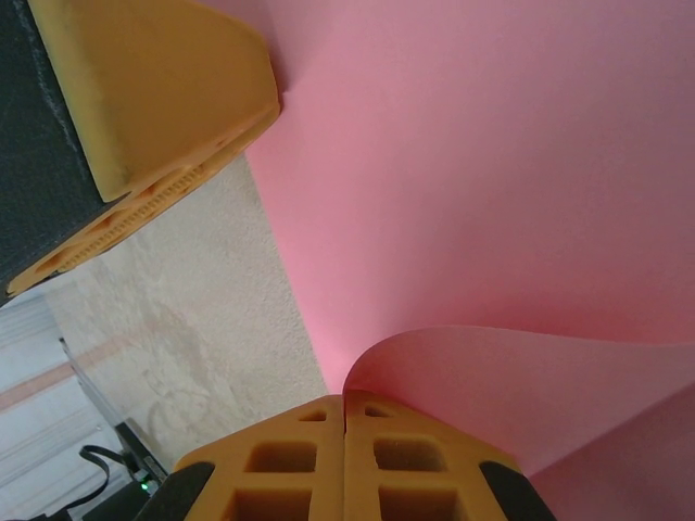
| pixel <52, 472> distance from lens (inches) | 24.7 |
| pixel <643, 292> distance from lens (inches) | 2.2 |
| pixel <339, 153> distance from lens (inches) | 3.3 |
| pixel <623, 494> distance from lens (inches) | 2.6 |
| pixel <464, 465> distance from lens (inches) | 2.5 |
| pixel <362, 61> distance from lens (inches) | 2.9 |
